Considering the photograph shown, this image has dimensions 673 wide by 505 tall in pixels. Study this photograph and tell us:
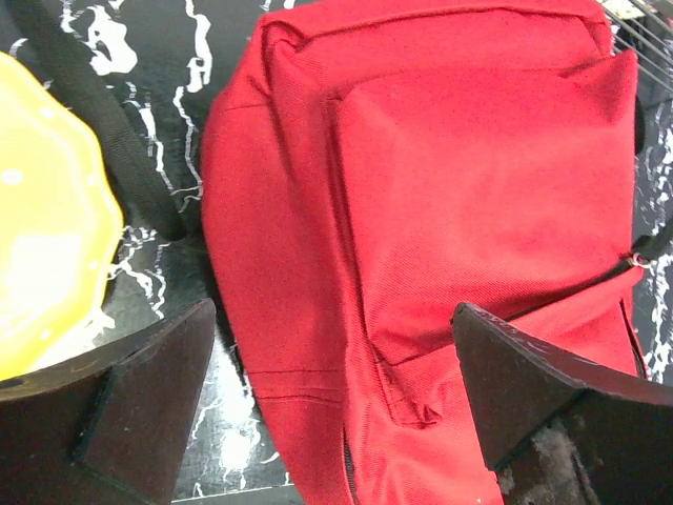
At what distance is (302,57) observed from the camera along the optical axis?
20.3 centimetres

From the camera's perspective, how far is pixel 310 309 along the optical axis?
228mm

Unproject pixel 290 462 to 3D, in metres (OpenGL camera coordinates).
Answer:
(-0.031, -0.133, -0.263)

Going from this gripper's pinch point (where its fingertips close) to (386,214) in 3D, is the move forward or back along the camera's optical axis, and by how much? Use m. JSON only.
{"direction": "forward", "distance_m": 0.045}

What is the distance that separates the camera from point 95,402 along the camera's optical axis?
7.5cm

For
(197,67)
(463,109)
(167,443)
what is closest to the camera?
(167,443)

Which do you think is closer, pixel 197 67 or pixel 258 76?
pixel 258 76

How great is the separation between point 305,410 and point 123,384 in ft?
0.570

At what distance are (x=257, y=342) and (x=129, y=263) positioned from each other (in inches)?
3.77

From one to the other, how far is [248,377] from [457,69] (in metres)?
0.219

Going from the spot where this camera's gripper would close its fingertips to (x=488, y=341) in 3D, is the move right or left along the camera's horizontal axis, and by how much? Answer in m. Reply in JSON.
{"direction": "right", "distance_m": 0.044}

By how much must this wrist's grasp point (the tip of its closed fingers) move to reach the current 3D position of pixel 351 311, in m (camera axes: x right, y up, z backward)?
(0.009, -0.009, -0.056)

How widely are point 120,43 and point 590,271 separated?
33.6cm

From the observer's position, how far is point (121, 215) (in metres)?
0.256

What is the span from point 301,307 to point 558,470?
0.167 meters

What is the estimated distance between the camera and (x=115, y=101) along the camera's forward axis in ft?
0.823

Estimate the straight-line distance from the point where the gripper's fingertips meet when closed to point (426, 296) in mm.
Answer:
78

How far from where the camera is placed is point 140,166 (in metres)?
0.259

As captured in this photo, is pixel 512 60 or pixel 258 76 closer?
pixel 258 76

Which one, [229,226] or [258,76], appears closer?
[258,76]

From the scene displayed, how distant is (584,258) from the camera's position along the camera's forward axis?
0.267 metres

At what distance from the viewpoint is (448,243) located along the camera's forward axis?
0.210 metres

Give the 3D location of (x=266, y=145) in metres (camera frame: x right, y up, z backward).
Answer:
(-0.038, 0.058, -0.216)

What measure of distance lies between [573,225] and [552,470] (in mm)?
216

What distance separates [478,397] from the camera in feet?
0.397

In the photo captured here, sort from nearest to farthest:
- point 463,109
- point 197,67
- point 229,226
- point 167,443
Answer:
point 167,443, point 463,109, point 229,226, point 197,67

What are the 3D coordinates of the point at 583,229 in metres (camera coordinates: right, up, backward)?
(0.159, 0.017, -0.263)
